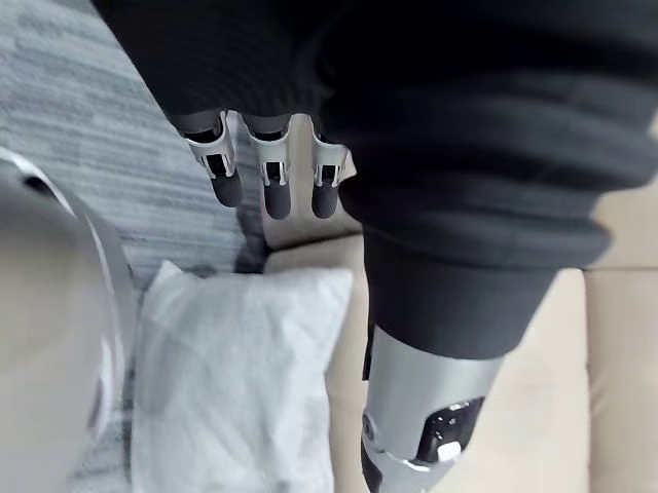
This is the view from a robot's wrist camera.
the spot at (481, 402) distance to camera: 70 mm.
distance camera to the grey cushion at pixel (238, 381): 409 mm.
the spot at (481, 402) ↔ the grey cushion at pixel (238, 381) distance: 397 mm.
the spot at (452, 343) camera distance: 62 mm.
the spot at (452, 318) depth (from camera): 60 mm.
the spot at (133, 41) camera depth: 64 mm.
